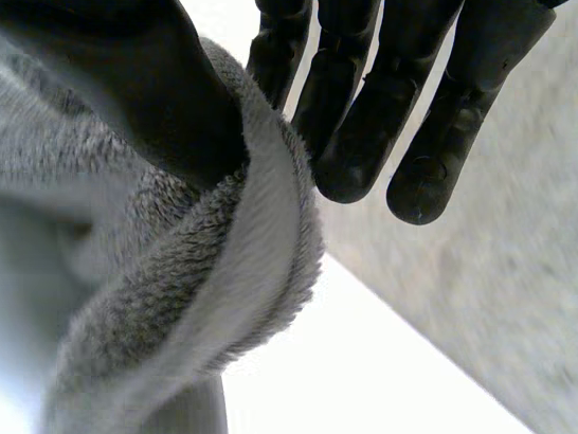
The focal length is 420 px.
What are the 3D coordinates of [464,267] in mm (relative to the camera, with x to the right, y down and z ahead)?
(237, 68, 562)

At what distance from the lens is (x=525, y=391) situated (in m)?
0.483

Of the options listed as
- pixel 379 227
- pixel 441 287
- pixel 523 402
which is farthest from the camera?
pixel 379 227

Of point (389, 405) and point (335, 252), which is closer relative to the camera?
point (389, 405)

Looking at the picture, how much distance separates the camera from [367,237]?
2.242ft

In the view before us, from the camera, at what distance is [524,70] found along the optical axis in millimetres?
550

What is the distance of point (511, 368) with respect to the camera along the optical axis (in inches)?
19.62

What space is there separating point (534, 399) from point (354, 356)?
0.220m

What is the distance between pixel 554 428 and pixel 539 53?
0.458m

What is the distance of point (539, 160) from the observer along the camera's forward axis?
1.696ft

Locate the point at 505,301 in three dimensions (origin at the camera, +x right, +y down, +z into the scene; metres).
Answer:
(0.271, 0.105, 0.517)

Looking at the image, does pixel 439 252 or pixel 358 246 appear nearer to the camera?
pixel 439 252

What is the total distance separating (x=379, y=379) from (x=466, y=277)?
0.678ft

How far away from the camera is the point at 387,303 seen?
63.4cm

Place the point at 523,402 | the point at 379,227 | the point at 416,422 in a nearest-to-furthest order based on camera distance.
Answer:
the point at 416,422, the point at 523,402, the point at 379,227

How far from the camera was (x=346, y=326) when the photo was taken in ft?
1.675

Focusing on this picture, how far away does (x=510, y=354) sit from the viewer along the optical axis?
0.502 metres

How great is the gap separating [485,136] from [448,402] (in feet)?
1.153

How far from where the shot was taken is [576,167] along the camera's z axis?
487 mm

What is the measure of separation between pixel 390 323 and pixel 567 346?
0.207m

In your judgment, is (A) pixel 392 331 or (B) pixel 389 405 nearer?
(B) pixel 389 405

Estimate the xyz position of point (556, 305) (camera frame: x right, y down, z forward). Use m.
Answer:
(0.310, 0.102, 0.477)

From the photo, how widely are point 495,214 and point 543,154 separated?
3.64 inches
